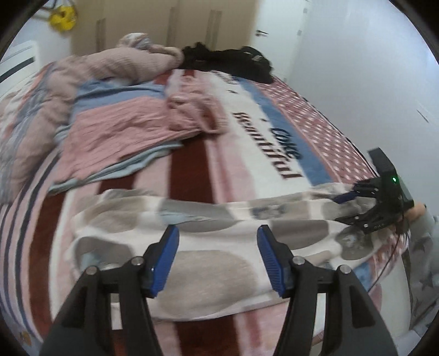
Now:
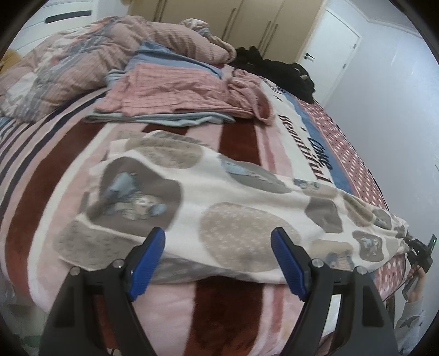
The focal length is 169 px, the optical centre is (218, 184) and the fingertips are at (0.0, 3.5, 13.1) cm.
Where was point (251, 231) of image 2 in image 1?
[199, 281]
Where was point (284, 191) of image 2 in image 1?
[232, 224]
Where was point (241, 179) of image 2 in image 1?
[181, 227]
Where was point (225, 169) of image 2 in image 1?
[163, 222]
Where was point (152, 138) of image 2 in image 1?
[103, 202]
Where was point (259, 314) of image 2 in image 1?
[236, 337]
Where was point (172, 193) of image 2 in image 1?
[127, 257]
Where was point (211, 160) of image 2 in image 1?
[149, 216]
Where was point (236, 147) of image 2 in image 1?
[185, 178]
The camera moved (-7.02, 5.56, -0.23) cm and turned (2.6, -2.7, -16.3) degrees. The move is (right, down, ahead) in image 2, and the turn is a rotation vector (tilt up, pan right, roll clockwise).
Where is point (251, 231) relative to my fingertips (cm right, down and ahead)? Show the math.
Same point in image 1: (199, 281)
Lens distortion: too large to triangulate
Estimated depth ≈ 16.8 cm
Right of the camera ≈ 3.4 cm
Down from the camera ≈ 4.9 cm
Offset = (right, down, depth) - fingertips = (3.4, 4.9, 16.8) - (0.0, 3.5, 13.1) = (3.4, 1.4, 3.7) cm
Is that point where the fingertips would close? no
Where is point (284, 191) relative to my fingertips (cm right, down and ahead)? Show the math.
Same point in image 1: (232, 224)
Lens distortion: too large to triangulate
Estimated depth ≈ 22.0 cm
Right of the camera ≈ 9.1 cm
Down from the camera ≈ 1.0 cm
Offset = (right, down, depth) - fingertips = (9.1, 1.0, 22.0) - (0.0, 3.5, 13.1) = (9.1, -2.5, 8.9) cm
Is that point where the fingertips would close? no
